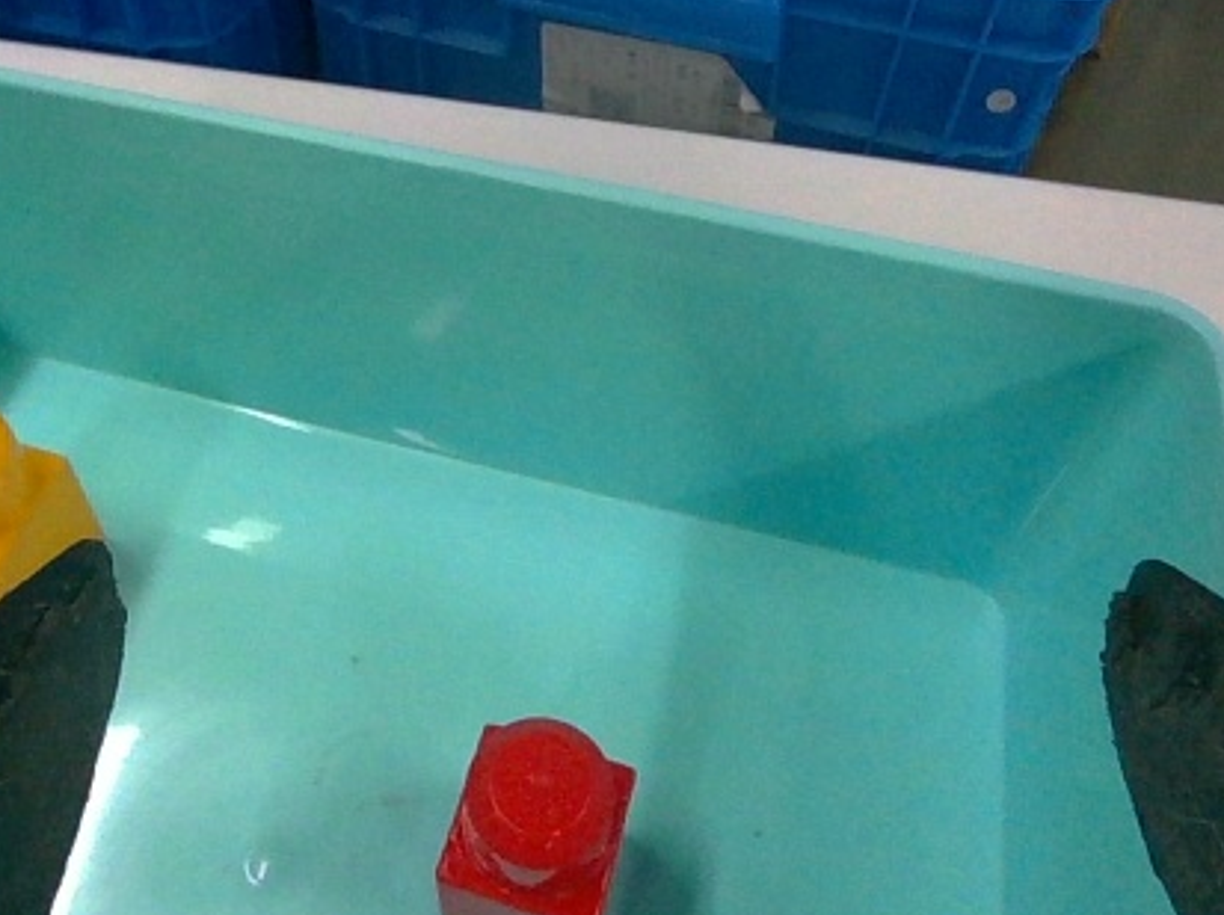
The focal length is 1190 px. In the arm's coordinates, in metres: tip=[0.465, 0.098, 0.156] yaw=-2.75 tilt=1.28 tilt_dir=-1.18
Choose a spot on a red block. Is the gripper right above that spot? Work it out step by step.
Red block: at (540, 851)
Going straight down, the gripper lands: below the image
Offset right in the image ≈ -0.005 m
Offset up in the image ≈ 0.018 m
Image right, in the arm's axes = (cos(yaw), sin(yaw)) = (cos(-2.75), sin(-2.75)) = (-0.924, -0.382)
Image up, in the arm's axes = (-sin(yaw), cos(yaw)) = (0.382, -0.924)
Move = offset right · image right + offset up · image up = -0.005 · (-0.924, -0.382) + 0.018 · (0.382, -0.924) = (0.011, -0.015) m
New position = tip + move = (0.465, 0.098) + (0.011, -0.015) = (0.476, 0.083) m
Distance to move = √(0.011² + (-0.015)²) = 0.019 m
Lined up (within 0.02 m)? 0.019 < 0.02, so yes
